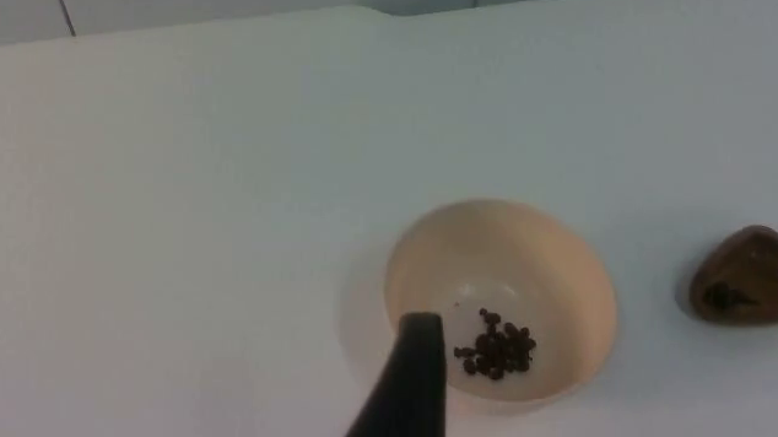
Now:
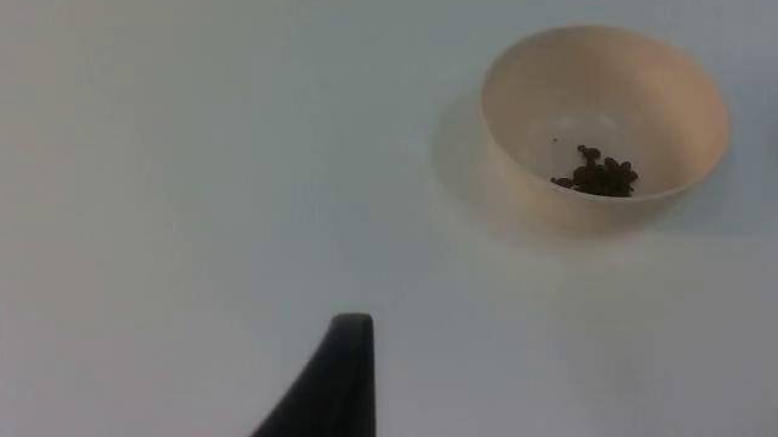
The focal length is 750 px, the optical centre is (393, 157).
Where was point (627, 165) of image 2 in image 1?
[526, 331]
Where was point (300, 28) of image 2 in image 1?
[203, 177]
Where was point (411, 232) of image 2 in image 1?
[317, 417]
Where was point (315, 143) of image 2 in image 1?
[219, 314]
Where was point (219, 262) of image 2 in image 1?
out of view
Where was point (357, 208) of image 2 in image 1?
[262, 391]
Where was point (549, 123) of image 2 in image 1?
[451, 287]
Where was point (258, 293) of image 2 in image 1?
out of view
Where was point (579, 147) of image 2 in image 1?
[481, 311]
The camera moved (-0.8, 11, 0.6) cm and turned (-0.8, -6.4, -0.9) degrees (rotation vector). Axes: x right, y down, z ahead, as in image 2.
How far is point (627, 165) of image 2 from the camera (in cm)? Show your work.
In image 1: (526, 331)
Lens distortion: small
Corrected for the turn = (526, 331) rotated by (0.8, 6.4, 0.9) degrees = (611, 327)
Parallax in y = 327 − 165 = 162 px
Pixels from centre = 327 − 157 = 170 px
Depth = (focal length × move down − pixels from centre × move ahead) / parallax = (750 × 11 − 170 × 0.6) / 162 = (8250 − 102) / 162 = 8148 / 162 = 50.3 cm
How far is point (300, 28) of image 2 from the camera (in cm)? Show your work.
In image 1: (203, 177)
Lens distortion: small
Corrected for the turn = (203, 177) rotated by (0.8, 6.4, 0.9) degrees = (290, 164)
Parallax in y = 164 − 28 = 136 px
Pixels from centre = 164 − 157 = 7 px
Depth = (focal length × move down − pixels from centre × move ahead) / parallax = (750 × 11 − 7 × 0.6) / 136 = (8250 − 4.2) / 136 = 8245.8 / 136 = 60.6 cm
